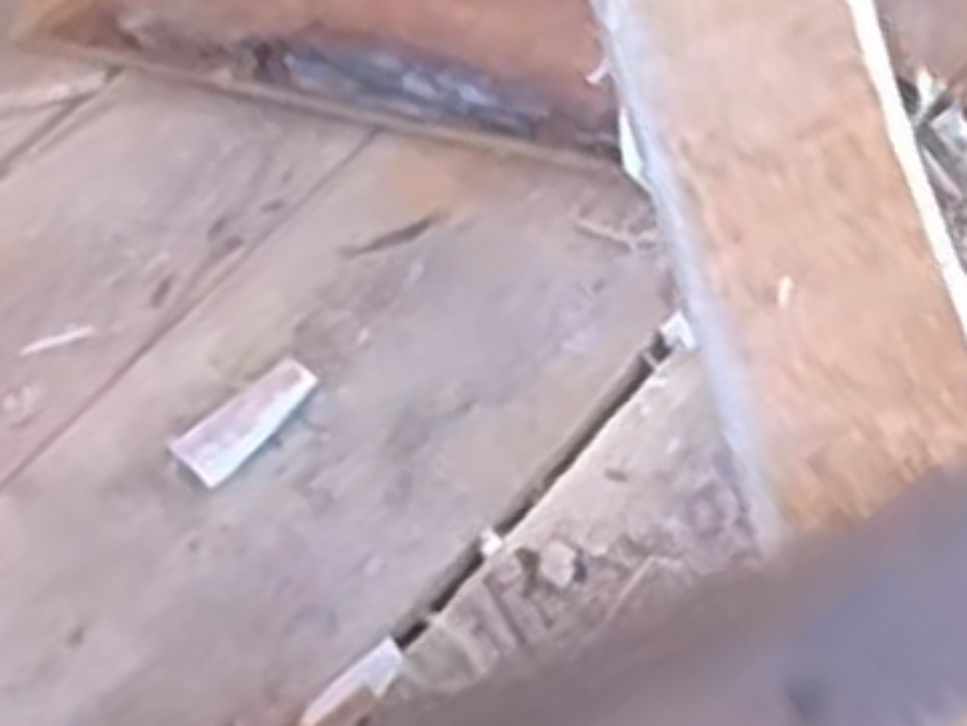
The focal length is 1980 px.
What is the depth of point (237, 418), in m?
0.598
